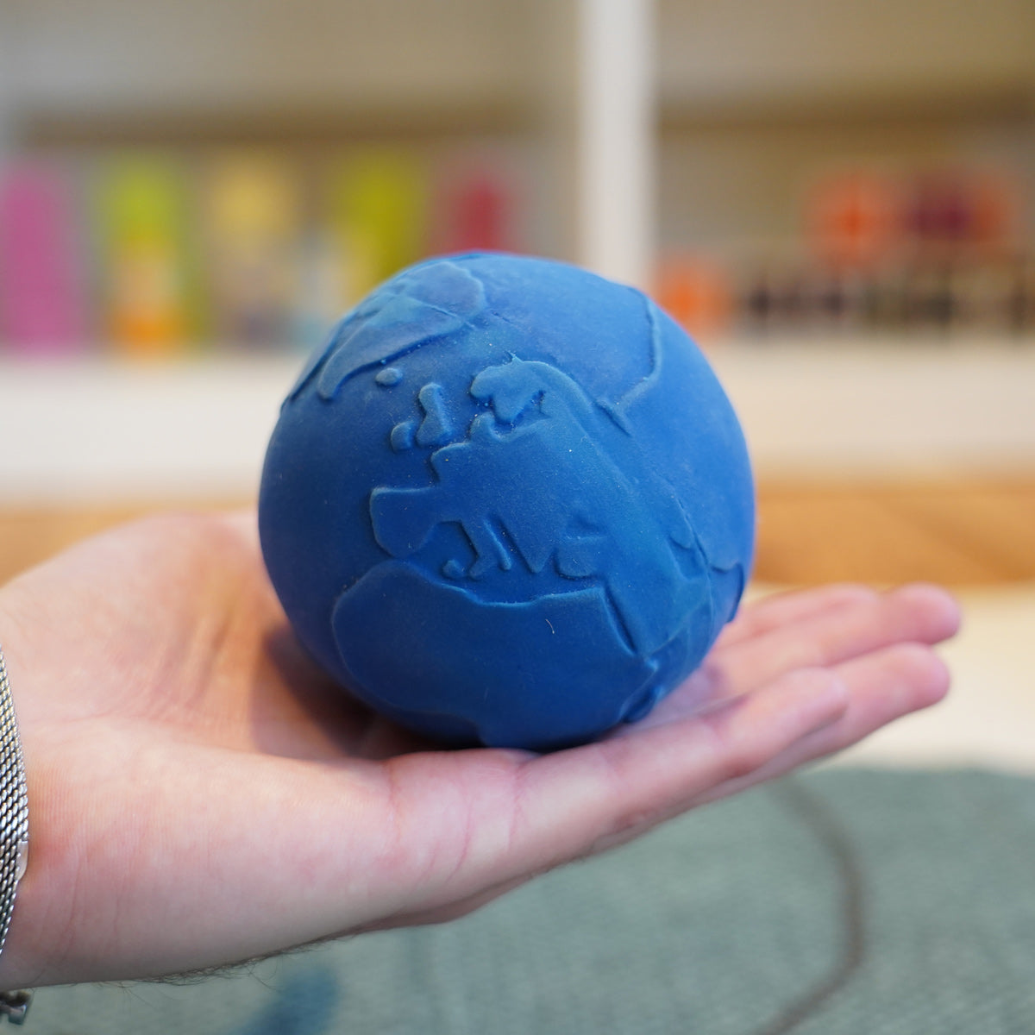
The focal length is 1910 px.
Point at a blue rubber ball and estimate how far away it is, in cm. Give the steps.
Location: (507, 503)
Edge pixels: (366, 300), (648, 710)
Size in the image = sqrt((648 - 366)**2 + (710 - 300)**2) = 498 px
Real size ~ 9.3 cm
Distance from the camera = focal length * real size / size in the image = 1910 * 9.3 / 498 = 35.7 cm
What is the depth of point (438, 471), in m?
0.349
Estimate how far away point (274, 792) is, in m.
0.334
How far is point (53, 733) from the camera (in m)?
0.348
